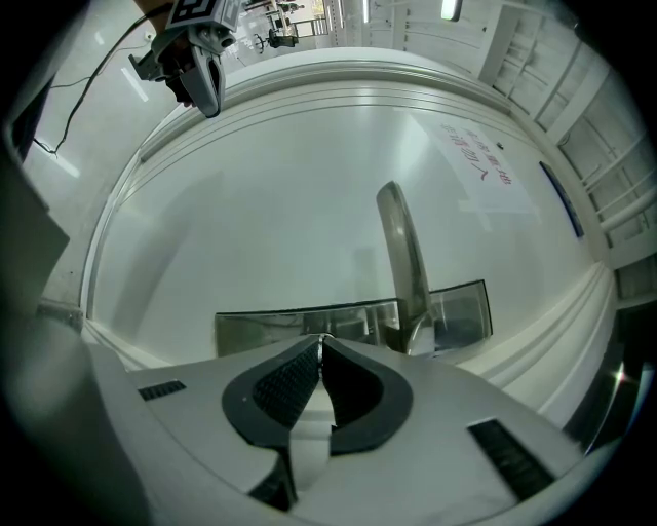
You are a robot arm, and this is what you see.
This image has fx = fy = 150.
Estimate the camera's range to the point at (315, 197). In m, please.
0.200
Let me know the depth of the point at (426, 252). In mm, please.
165
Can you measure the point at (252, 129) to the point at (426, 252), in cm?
44.5
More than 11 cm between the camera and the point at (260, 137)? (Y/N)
Y
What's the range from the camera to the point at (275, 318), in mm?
154
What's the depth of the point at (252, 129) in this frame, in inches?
11.2
